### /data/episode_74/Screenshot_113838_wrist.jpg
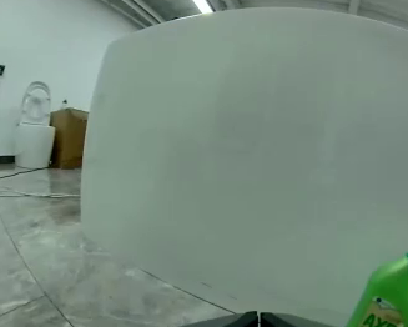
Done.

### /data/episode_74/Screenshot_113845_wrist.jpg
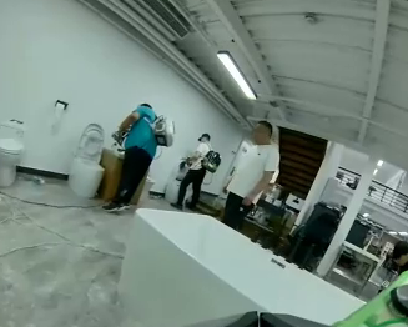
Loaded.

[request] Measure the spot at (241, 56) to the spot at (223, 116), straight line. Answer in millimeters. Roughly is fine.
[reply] Roughly 2199 mm
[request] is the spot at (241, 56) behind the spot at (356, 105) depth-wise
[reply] Yes
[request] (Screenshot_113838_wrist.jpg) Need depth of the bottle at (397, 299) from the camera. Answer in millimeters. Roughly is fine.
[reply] Roughly 97 mm
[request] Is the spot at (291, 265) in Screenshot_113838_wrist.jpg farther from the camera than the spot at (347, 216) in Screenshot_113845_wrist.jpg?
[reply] No
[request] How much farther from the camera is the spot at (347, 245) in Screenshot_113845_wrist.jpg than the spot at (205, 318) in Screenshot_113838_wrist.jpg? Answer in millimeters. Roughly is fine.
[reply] 2228 mm
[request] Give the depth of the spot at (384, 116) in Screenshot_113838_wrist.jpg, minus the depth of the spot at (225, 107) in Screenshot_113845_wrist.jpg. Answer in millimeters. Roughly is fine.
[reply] -4832 mm
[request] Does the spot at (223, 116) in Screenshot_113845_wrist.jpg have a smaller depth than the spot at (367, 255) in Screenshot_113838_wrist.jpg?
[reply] No
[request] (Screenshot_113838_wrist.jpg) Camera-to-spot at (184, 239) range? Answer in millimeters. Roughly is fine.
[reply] Roughly 346 mm
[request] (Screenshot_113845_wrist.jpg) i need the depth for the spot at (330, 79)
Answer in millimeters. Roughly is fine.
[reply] Roughly 2512 mm
